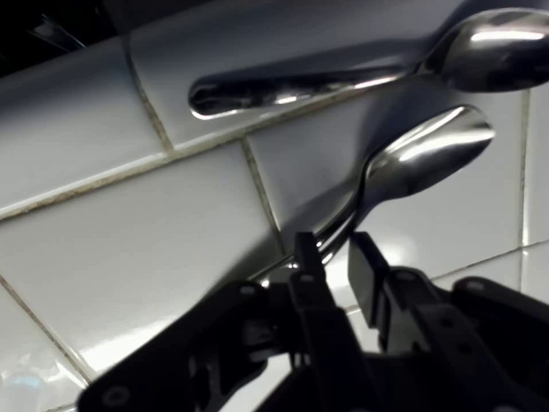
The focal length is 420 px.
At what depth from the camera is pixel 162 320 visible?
195 mm

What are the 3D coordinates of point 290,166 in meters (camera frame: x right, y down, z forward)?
(0.006, -0.016, 0.167)

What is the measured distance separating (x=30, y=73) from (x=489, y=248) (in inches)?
8.35

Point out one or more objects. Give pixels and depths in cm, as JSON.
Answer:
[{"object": "dark shiny spoon", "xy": [497, 56], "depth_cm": 14.8}, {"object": "similar spoon", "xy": [422, 158], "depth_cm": 16.6}]

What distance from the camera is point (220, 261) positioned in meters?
0.184

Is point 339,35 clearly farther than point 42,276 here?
No

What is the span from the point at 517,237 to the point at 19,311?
0.769 feet

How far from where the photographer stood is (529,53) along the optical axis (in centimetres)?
14.7

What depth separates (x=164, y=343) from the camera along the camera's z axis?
3.79 inches

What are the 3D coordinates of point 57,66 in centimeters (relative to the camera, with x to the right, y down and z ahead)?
(-7.3, -4.7, 13.8)

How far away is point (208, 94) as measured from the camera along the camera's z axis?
144 mm

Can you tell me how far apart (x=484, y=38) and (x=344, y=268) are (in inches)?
4.29

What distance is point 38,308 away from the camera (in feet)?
0.585

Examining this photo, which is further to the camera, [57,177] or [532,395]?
[57,177]

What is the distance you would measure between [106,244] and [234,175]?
0.060 metres

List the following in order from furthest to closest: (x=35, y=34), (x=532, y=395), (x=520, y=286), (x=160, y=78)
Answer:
(x=35, y=34)
(x=520, y=286)
(x=160, y=78)
(x=532, y=395)

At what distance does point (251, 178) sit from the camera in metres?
0.166

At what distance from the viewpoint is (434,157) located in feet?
0.544
